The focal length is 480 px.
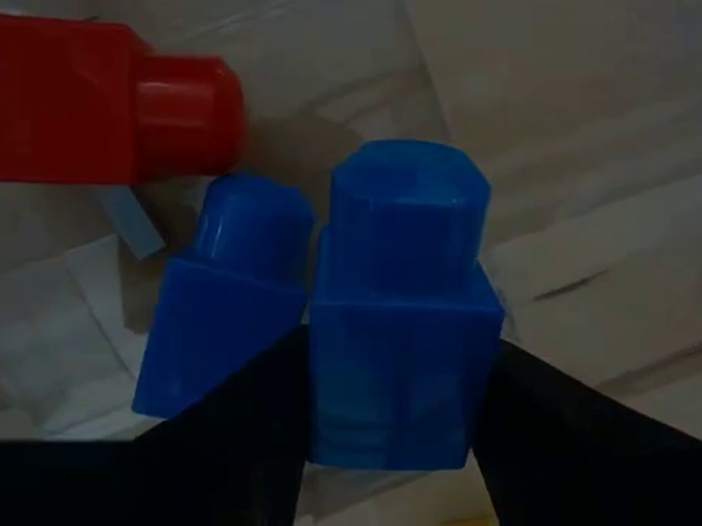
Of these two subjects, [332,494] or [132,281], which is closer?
[132,281]

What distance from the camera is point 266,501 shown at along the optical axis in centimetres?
6.4

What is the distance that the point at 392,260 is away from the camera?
0.08 m

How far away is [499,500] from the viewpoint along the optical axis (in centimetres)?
8.4

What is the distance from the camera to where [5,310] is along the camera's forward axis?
0.13 m

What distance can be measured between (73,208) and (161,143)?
0.05 m

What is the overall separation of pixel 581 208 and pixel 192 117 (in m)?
0.12

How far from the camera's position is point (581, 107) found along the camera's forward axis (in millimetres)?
142

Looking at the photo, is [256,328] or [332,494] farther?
[332,494]

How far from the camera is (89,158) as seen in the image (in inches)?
3.79

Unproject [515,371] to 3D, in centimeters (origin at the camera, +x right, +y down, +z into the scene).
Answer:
(2.8, 1.9, 8.0)

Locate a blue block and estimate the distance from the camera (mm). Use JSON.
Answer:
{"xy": [398, 347], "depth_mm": 79}

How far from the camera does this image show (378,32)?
13.1 cm

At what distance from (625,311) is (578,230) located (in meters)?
0.03

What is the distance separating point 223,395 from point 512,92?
0.12 metres

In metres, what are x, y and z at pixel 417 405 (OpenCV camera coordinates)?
(0.012, 0.025, 0.083)

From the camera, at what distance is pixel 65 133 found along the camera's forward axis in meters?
0.09

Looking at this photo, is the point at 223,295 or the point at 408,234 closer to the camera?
the point at 408,234

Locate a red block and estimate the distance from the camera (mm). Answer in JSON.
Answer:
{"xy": [68, 97], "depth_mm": 92}
